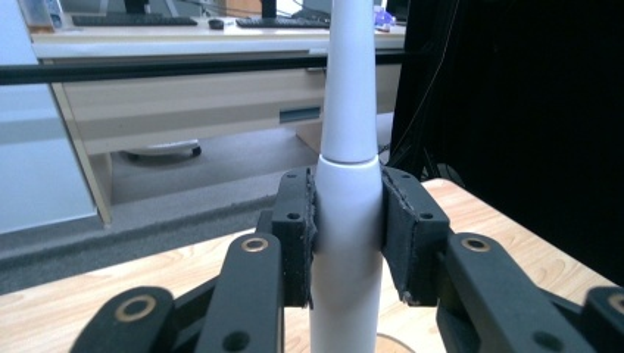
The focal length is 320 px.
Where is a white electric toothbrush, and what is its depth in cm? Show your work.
Location: (346, 111)
Opposite edges: (315, 176), (380, 176)
Size in the image = 380 − 315 = 65 px
True size ≈ 1.9 cm
Distance from the camera = focal length × true size / size in the image = 320 × 1.9 / 65 = 9.4 cm
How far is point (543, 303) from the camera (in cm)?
5.3
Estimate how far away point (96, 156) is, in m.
1.308
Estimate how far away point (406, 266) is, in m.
0.079
